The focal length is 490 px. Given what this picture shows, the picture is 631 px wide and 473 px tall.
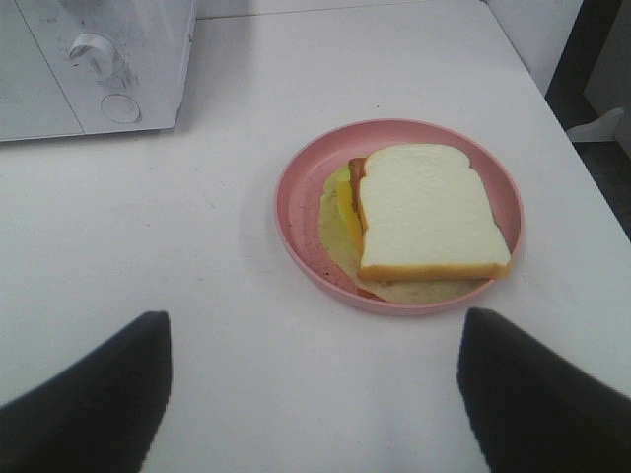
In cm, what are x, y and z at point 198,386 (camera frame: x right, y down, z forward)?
(-8.4, 12.2, 35.8)

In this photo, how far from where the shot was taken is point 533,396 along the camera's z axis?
3.46 inches

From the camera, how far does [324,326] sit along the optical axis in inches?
15.11

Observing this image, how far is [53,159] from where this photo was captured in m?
0.52

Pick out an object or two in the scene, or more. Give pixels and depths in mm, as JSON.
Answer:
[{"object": "sandwich", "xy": [424, 211], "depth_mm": 387}, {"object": "bench", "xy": [198, 247], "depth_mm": 437}, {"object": "pink plate", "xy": [297, 218], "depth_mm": 445}]

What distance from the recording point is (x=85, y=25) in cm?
42.1

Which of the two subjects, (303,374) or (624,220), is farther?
(624,220)

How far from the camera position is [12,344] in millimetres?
385

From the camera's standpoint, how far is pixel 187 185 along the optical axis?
484 mm

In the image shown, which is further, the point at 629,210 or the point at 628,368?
the point at 629,210

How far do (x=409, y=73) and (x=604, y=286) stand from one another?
32.0 centimetres

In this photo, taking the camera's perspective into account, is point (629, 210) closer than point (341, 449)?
No

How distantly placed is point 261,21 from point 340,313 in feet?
1.50

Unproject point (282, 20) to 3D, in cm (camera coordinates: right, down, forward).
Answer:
(-4.5, -27.0, 67.7)

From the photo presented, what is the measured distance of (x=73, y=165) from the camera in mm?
510

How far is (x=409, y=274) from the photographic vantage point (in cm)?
36.4

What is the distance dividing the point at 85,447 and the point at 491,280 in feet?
1.10

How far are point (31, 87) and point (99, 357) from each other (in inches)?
18.13
